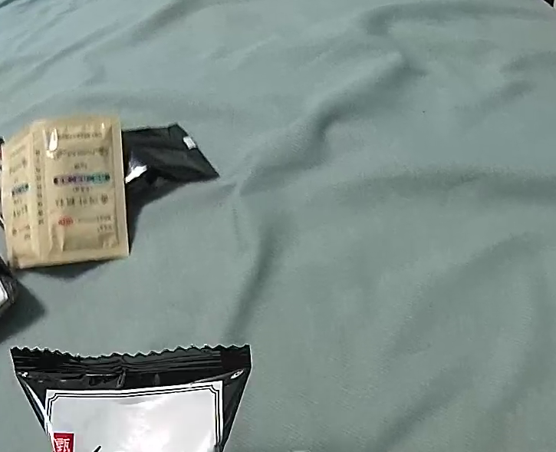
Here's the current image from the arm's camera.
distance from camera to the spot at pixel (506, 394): 17 centimeters.
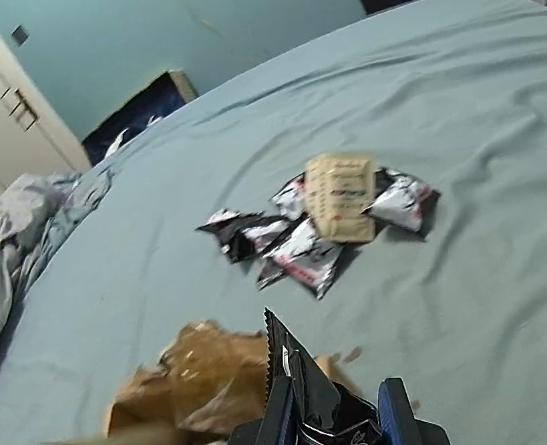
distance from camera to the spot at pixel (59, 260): 77 centimeters.
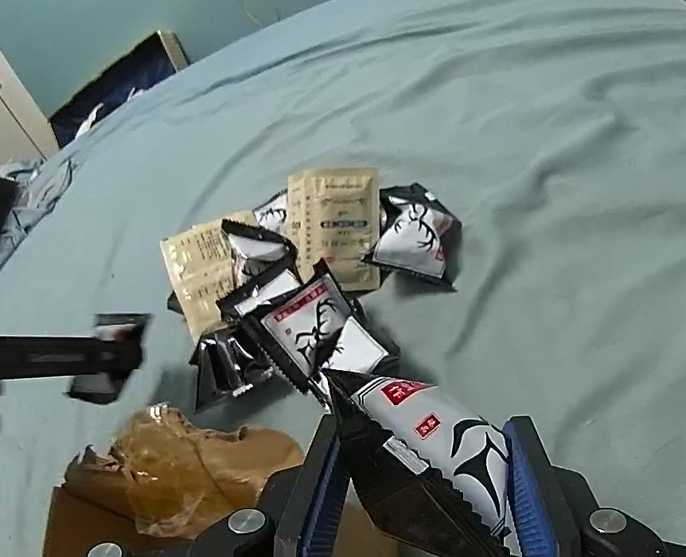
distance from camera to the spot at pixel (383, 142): 42 centimeters.
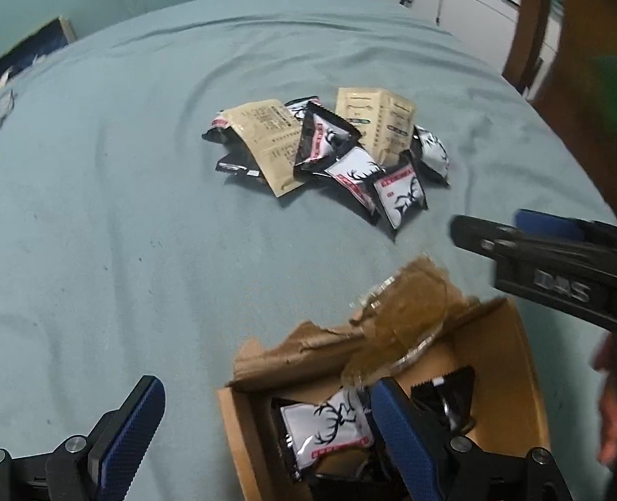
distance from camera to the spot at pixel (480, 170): 31 centimeters.
